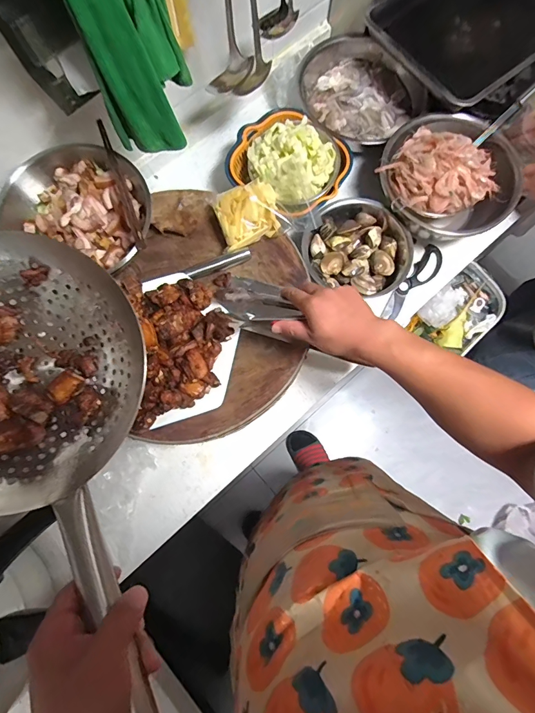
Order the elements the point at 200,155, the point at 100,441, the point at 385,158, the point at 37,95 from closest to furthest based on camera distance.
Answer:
the point at 100,441, the point at 37,95, the point at 385,158, the point at 200,155

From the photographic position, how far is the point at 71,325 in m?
0.449

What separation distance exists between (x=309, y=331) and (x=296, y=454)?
1023 millimetres

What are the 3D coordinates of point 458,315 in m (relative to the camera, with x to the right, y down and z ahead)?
(0.430, -0.092, 0.852)

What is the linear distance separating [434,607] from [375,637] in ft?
0.167

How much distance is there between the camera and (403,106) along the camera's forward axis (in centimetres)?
79.9

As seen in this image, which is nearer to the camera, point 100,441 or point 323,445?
point 100,441

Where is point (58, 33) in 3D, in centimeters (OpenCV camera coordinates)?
(-23.6, -36.4, 42.8)

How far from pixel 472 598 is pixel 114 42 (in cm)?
60.1

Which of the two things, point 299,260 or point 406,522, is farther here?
point 299,260

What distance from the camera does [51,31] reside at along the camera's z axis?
0.426 m

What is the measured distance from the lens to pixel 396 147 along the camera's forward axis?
0.707 m

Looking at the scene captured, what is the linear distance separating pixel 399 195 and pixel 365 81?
1.069 ft

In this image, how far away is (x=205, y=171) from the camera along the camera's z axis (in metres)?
0.842

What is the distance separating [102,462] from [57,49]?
485mm

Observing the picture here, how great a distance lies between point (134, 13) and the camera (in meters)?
0.406

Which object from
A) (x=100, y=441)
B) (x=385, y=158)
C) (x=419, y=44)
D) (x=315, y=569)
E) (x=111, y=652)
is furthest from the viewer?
(x=419, y=44)

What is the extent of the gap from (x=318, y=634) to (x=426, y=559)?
0.363ft

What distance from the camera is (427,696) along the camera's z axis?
220 millimetres

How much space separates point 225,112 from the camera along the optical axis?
81.4 centimetres

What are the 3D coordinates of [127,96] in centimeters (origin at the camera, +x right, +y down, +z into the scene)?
(-17.4, -32.4, 47.2)

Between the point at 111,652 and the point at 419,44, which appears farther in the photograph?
the point at 419,44

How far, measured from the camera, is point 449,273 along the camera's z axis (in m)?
0.889
